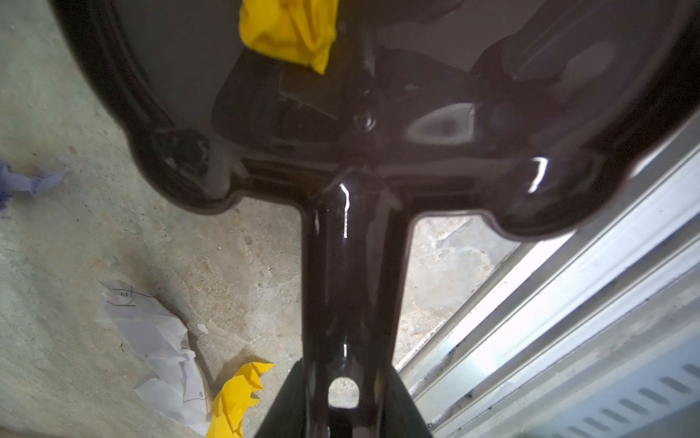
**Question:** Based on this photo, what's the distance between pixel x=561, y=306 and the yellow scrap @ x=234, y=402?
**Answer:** Around 7.8 in

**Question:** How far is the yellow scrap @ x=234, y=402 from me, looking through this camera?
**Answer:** Around 6.5 in

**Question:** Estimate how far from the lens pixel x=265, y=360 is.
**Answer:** Around 6.8 in

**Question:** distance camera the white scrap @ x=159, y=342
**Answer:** Around 6.2 in

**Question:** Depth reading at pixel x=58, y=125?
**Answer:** Around 4.7 in

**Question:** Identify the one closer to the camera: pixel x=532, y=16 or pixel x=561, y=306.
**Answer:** Pixel x=532, y=16

